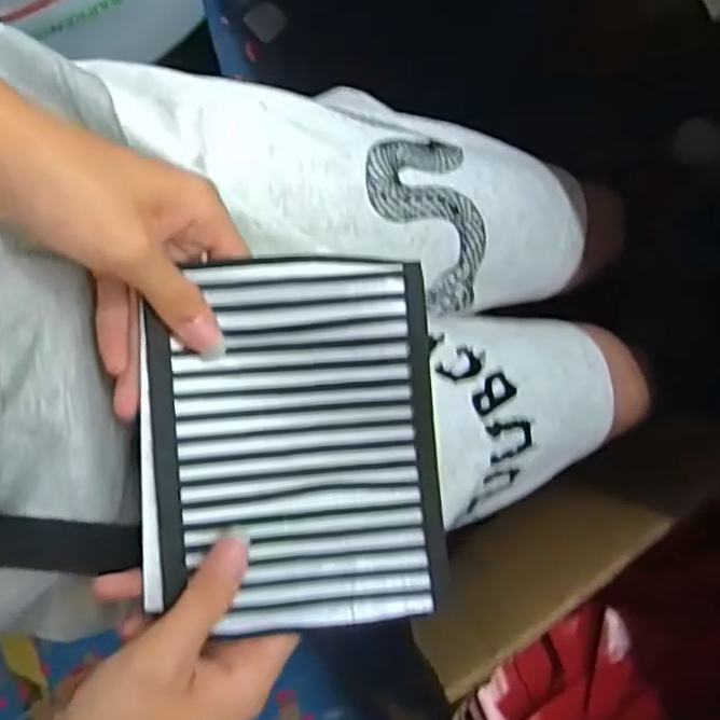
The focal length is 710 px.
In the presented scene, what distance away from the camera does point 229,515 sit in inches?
12.42

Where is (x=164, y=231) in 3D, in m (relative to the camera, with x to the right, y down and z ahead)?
(-0.083, -0.054, 0.299)

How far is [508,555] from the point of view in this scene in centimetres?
56.3

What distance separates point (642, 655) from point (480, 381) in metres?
0.411

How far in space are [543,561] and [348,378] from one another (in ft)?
0.974

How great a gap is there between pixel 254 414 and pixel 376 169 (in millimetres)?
172

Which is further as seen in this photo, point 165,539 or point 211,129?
point 211,129

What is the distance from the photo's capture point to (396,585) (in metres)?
0.313

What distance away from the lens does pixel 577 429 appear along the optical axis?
1.479 feet

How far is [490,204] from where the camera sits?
0.441 m

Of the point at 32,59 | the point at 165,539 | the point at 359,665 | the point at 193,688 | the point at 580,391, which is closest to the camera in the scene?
the point at 193,688

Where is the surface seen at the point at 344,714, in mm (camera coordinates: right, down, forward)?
(-20, 455, 907)

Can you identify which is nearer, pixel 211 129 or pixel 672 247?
pixel 211 129

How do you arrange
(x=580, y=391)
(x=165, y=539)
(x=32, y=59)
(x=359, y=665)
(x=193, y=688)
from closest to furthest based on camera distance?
(x=193, y=688)
(x=165, y=539)
(x=32, y=59)
(x=580, y=391)
(x=359, y=665)

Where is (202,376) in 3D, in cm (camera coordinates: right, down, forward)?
(-7.1, 0.7, 31.6)

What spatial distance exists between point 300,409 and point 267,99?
0.639 feet

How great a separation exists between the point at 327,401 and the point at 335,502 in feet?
0.152

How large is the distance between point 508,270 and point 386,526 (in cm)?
20.9

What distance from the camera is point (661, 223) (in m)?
0.937

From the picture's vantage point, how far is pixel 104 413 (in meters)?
0.322

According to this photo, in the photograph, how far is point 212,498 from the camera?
314mm

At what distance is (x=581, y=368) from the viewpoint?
0.448 metres
